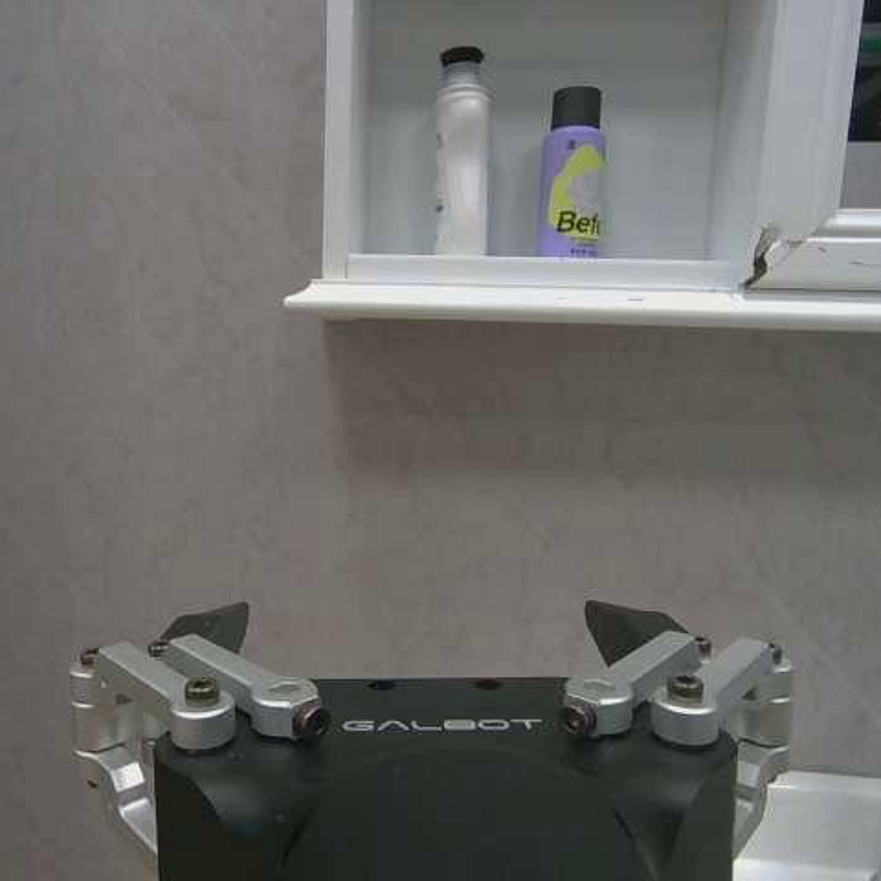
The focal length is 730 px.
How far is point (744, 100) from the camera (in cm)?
48.5
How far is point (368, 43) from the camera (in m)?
0.537
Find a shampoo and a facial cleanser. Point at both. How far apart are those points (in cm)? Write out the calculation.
Shampoo: at (579, 169), depth ≈ 49.6 cm
Facial cleanser: at (461, 151), depth ≈ 50.9 cm
Offset across the image ≈ 8.1 cm
Depth offset = 50.9 − 49.6 = 1.3 cm
Distance = √(offset across the image² + depth offset²) = √(8.1² + 1.3²) = 8.2 cm
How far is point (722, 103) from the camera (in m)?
0.538
